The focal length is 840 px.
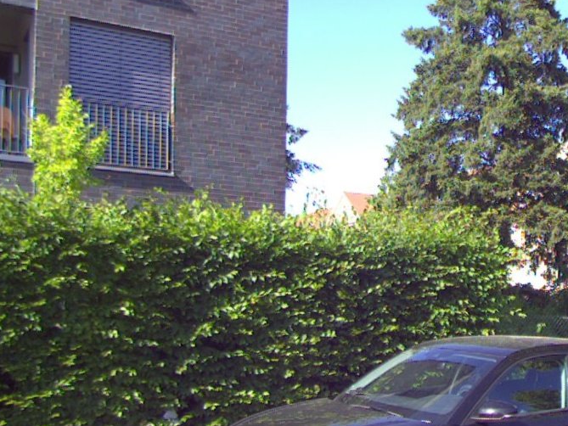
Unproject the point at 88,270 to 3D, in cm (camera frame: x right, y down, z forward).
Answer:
(-175, 51, 787)

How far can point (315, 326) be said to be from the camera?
9.13 meters

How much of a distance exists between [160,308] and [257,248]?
1125 mm

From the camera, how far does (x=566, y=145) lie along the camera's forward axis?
37.9 m

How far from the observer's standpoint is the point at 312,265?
343 inches

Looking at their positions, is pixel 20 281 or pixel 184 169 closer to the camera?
pixel 20 281

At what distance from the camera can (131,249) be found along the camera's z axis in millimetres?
8047

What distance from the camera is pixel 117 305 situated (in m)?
7.88

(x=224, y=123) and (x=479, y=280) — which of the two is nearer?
(x=479, y=280)

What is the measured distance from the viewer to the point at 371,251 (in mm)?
8968

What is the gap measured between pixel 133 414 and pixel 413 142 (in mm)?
30199

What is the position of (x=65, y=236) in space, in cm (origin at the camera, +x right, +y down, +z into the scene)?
(-193, 22, 783)

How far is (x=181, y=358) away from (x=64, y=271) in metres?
1.30

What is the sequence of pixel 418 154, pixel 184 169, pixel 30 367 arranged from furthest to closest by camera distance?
pixel 418 154, pixel 184 169, pixel 30 367

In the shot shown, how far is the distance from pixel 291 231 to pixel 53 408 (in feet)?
9.43

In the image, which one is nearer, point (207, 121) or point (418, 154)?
point (207, 121)

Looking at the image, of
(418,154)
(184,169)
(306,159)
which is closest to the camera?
(184,169)

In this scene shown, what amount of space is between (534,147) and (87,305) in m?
30.5

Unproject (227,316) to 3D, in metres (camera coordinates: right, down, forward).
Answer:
(-0.54, 0.98, 8.35)

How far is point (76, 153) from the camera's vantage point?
11.3 meters

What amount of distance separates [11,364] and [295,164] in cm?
4589

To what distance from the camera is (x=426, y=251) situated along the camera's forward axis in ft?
30.4

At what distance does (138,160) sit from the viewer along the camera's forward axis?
47.4 feet
